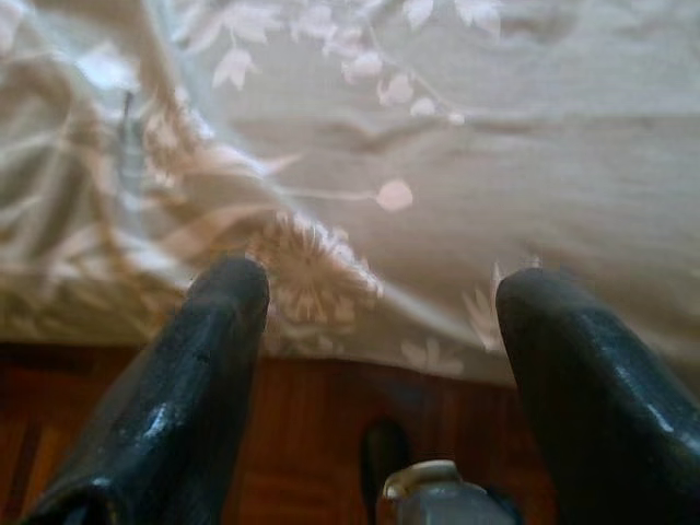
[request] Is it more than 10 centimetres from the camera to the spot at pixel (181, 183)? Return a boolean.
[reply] true
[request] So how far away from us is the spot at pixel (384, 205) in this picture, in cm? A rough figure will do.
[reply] Somewhere near 26 centimetres.
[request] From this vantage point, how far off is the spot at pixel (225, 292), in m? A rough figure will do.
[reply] That's 0.08 metres.
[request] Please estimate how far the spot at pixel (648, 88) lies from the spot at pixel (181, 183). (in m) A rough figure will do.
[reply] Best guess: 0.30 metres.
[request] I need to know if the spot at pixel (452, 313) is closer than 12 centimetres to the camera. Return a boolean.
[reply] false
